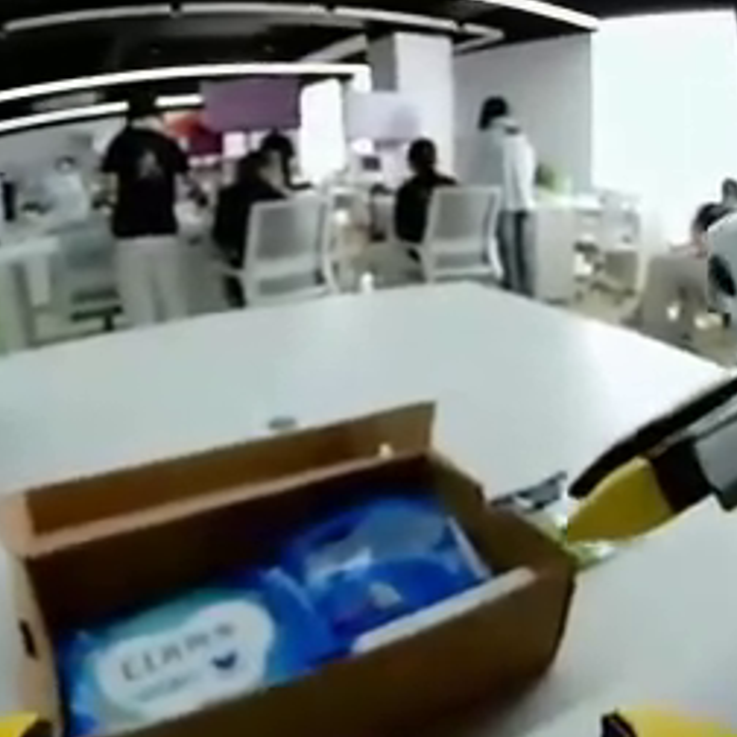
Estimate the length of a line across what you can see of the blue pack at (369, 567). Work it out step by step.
Physical size ≈ 10.6 cm
Edge pixels: (309, 598), (456, 525)
Size in pixels = sqrt((456 - 309)^2 + (598 - 525)^2) = 164 px
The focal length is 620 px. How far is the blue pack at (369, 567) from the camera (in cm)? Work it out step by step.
Distance from the camera = focal length * physical size / size in pixels = 620 * 10.6 / 164 = 40.1 cm
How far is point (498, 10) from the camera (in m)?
5.023
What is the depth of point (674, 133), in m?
4.250
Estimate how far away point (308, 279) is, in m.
3.010
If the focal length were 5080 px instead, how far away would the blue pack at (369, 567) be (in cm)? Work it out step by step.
Distance from the camera = focal length * physical size / size in pixels = 5080 * 10.6 / 164 = 328.3 cm
